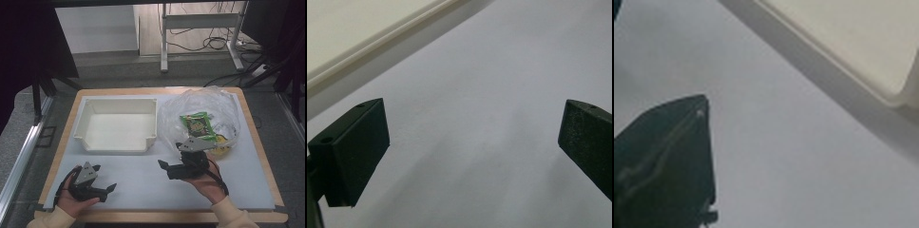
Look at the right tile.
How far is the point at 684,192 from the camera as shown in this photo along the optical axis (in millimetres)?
85

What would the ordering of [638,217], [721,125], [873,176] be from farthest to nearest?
[721,125] > [873,176] > [638,217]

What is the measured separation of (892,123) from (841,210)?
0.058 metres

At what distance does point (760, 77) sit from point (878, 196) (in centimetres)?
10.8

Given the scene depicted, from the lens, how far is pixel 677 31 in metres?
0.352

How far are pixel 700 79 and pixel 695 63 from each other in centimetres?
1.5

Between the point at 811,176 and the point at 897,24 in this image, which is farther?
the point at 897,24

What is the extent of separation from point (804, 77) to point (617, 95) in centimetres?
11.3

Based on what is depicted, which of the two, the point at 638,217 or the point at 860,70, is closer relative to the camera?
the point at 638,217

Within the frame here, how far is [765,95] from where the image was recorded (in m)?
0.298

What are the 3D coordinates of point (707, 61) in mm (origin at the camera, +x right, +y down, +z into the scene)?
(-35, -34, 326)

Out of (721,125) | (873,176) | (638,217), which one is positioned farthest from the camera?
(721,125)

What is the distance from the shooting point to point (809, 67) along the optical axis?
0.305 meters

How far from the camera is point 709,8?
0.362m

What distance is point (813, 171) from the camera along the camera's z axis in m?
0.258

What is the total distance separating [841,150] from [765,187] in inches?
1.70

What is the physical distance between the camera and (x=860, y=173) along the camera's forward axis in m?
0.251

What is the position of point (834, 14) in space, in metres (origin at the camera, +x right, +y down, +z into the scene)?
(0.046, -0.067, 0.332)

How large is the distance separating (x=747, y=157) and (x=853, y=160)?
5.6cm

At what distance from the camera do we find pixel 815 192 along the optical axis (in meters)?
0.250

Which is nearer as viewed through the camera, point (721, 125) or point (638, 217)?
point (638, 217)

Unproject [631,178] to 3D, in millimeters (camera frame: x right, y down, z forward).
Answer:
(-18, 9, 73)

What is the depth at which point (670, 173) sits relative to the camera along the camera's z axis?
80mm
